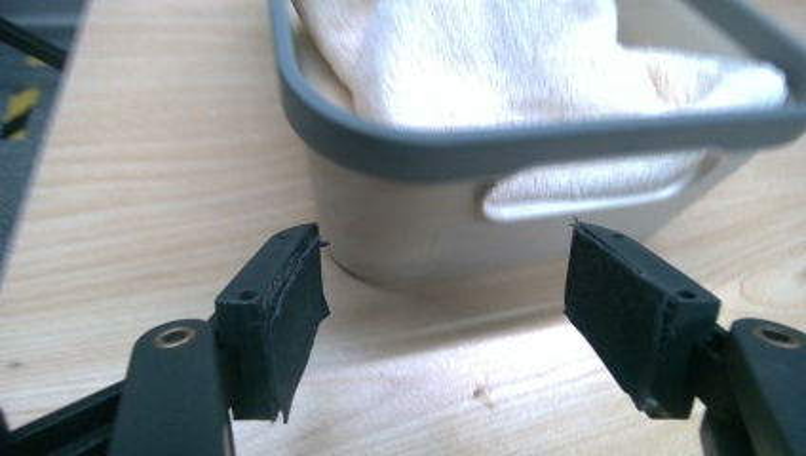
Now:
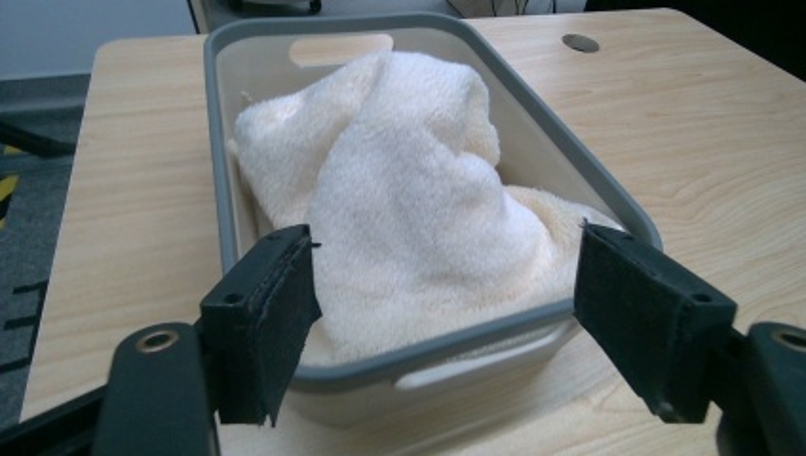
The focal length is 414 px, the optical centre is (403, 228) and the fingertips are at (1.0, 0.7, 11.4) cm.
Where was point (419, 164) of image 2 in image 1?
out of view
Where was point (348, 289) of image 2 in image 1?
[423, 101]
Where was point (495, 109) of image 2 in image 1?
out of view
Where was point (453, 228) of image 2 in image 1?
[559, 40]
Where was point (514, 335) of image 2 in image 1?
[636, 154]
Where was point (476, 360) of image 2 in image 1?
[576, 203]
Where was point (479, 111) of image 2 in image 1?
out of view
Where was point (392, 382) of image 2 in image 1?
[478, 196]
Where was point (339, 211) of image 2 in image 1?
[416, 2]
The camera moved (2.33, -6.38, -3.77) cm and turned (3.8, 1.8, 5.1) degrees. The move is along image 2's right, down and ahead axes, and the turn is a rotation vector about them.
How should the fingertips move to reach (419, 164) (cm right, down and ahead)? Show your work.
Match in image 1: out of view, so can't triangulate
Depth: about 18.9 cm
Right of the camera = (x - centre x) * depth / focal length = (419 - 403) * 18.9 / 414 = 0.7 cm
Down from the camera = (y - centre y) * depth / focal length = (164 - 228) * 18.9 / 414 = -2.9 cm
From the fingertips = (right, down, depth) - fingertips = (0.7, -2.9, 18.9) - (1.0, 0.7, 11.4) = (-0.3, -3.6, 7.5) cm
Between the fingers? no
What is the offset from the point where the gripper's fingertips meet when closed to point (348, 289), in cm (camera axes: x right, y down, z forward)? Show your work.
Match in image 1: (423, 101)
Lens distortion: small
Without the rotation = (423, 101) rotated by (-3.8, -1.8, -5.1) degrees = (400, 130)
Disparity in y = 130 - 289 = -159 px
Pixels from centre = 130 - 228 = -98 px
Depth = (focal length * move down - pixels from centre * move ahead) / disparity = (414 * (-6.38) - (-98) * (-3.77)) / (-159) = (-2641.32 - 369.46) / (-159) = -3010.78 / (-159) = 18.9 cm
Right of the camera = (x - centre x) * depth / focal length = (348 - 403) * 18.9 / 414 = -2.5 cm
Down from the camera = (y - centre y) * depth / focal length = (289 - 228) * 18.9 / 414 = 2.8 cm
From the fingertips = (right, down, depth) - fingertips = (-2.5, 2.8, 18.9) - (1.0, 0.7, 11.4) = (-3.5, 2.1, 7.5) cm
Between the fingers? no
